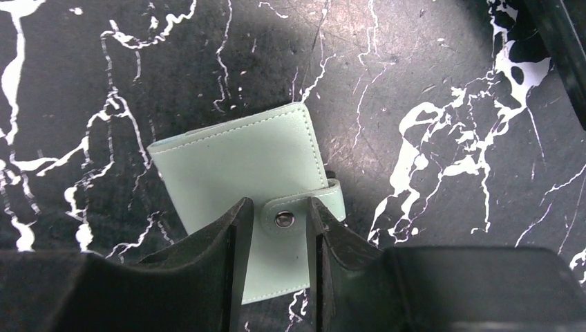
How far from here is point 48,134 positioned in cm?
14.8

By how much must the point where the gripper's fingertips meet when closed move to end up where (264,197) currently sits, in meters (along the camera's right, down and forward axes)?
(-0.007, -0.003, 0.003)

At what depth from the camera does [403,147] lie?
6.08 inches

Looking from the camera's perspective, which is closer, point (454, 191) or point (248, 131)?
point (248, 131)

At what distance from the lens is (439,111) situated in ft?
0.484

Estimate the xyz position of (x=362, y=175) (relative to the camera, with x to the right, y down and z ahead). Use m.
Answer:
(0.037, 0.003, 0.160)

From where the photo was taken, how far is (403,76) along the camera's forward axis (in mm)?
141

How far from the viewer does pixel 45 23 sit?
129mm

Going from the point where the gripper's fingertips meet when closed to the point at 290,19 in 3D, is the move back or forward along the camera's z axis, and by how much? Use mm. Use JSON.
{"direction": "back", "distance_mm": 19}

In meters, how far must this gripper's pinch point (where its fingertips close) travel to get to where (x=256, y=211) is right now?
0.013

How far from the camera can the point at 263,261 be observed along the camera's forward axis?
16.5cm

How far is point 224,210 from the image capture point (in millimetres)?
154

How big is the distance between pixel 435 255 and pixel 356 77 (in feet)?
0.395

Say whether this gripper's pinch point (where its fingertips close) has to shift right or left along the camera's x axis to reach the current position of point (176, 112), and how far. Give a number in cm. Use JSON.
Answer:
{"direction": "left", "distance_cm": 4.9}

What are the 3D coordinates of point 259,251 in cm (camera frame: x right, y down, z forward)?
(-1.9, 4.5, 16.3)

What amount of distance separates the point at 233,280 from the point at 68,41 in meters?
0.127

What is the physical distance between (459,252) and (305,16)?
0.124m

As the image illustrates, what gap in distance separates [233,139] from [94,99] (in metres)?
0.070

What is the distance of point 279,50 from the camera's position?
0.135 meters

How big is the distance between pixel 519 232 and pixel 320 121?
0.139 m

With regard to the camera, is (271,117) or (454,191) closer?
(271,117)

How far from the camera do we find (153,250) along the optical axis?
6.92 inches

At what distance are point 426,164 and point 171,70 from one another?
136mm

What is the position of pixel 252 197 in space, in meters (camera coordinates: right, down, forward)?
(-0.021, 0.014, 0.152)
